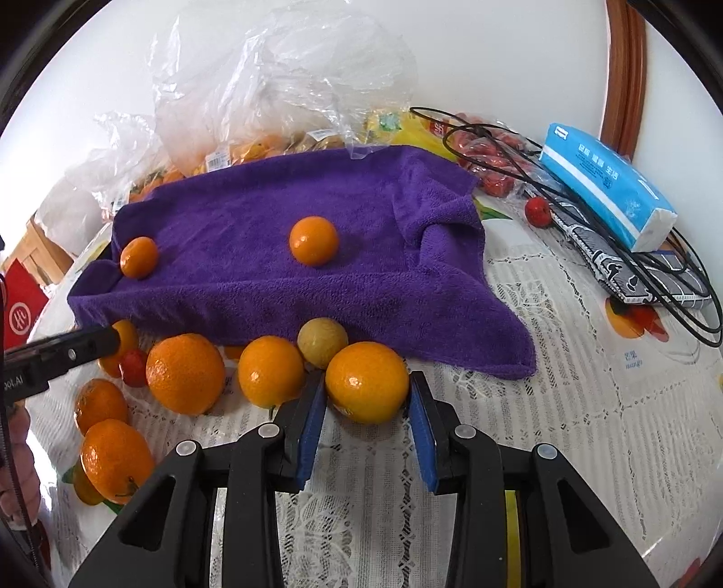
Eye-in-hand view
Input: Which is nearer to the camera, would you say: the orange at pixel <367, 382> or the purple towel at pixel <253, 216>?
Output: the orange
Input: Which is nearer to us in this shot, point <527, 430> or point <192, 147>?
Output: point <527, 430>
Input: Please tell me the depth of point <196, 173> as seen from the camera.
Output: 33.7 centimeters
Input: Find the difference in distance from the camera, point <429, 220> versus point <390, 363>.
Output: 4.1 centimeters
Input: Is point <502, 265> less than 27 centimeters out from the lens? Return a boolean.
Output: true
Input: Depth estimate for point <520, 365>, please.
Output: 12.0 centimeters
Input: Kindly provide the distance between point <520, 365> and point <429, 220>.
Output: 9.1 centimeters
